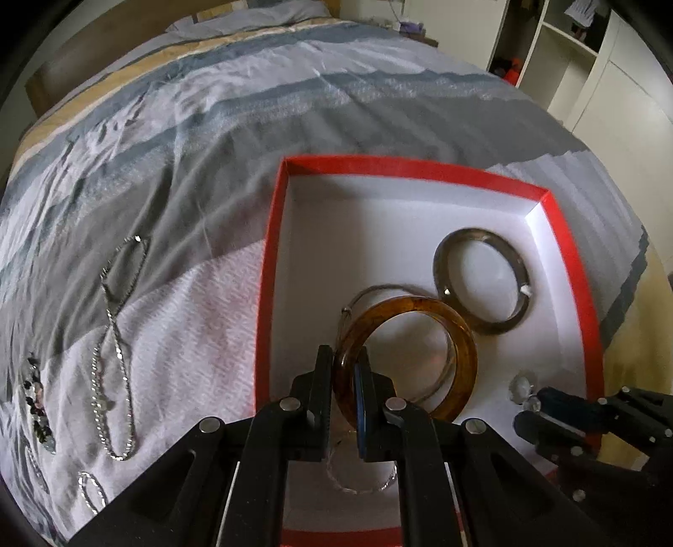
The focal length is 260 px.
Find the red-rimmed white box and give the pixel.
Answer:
(269, 261)

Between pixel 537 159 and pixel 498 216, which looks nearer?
pixel 498 216

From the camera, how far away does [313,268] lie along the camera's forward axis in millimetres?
154

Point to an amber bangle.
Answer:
[459,337]

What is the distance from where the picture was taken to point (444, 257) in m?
0.156

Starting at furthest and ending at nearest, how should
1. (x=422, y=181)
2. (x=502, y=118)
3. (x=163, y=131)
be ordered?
(x=502, y=118) > (x=163, y=131) > (x=422, y=181)

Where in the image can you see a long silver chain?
[114, 337]

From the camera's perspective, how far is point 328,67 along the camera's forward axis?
0.310m

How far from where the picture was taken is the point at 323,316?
144mm

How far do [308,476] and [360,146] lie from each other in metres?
0.244

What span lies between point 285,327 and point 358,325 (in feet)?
0.142

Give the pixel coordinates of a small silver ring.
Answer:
(91, 492)

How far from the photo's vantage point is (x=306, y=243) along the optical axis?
16.0 cm

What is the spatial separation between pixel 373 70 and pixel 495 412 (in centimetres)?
47.2

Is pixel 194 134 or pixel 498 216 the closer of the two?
pixel 498 216

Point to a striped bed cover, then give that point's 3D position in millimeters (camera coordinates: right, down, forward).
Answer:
(189, 139), at (-173, -167, 222)

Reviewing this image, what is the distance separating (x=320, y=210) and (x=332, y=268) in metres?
0.044

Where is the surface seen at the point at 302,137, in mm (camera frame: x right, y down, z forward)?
(-37, -138, 210)

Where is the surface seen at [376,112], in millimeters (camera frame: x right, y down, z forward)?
(37, -191, 236)

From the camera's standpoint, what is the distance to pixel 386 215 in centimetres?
17.3

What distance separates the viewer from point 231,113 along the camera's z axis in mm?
240

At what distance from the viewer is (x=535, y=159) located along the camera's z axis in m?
0.224
